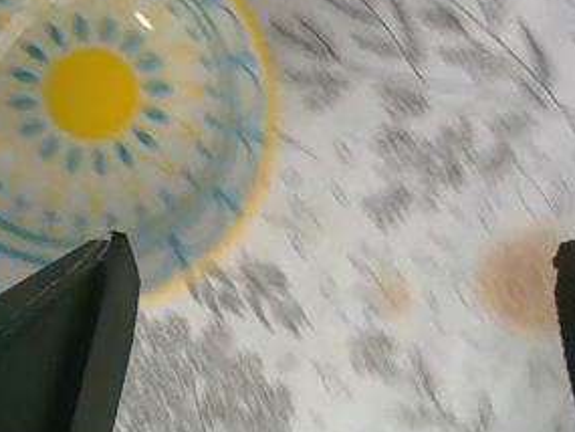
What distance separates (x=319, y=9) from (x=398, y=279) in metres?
0.102

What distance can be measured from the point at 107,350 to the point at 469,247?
203 millimetres

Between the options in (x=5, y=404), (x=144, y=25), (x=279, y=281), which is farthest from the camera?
(x=279, y=281)

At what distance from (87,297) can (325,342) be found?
0.204 m

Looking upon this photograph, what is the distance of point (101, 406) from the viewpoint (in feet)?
0.441

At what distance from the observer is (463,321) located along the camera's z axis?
32.2cm

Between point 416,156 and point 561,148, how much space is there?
0.053 m

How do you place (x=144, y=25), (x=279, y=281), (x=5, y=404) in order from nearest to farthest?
(x=5, y=404) < (x=144, y=25) < (x=279, y=281)

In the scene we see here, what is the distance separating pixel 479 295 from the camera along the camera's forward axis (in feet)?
1.050

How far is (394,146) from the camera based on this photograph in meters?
0.308

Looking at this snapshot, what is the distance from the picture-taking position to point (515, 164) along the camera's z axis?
0.310 m

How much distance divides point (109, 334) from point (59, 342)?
0.023 m

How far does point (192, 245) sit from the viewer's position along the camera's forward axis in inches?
12.40

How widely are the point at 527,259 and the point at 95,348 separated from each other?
0.221m

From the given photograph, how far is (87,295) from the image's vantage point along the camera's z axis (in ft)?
0.417

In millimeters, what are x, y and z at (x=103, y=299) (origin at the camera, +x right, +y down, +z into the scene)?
(-27, 12, 134)

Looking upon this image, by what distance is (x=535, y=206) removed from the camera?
1.027 ft

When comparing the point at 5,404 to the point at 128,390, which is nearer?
the point at 5,404

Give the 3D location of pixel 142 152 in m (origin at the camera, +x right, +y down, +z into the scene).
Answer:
(-0.050, -0.023, 0.308)

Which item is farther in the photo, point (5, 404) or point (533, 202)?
point (533, 202)

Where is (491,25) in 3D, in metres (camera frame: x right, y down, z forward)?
(0.072, -0.068, 0.299)

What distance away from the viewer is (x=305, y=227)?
31.4 cm
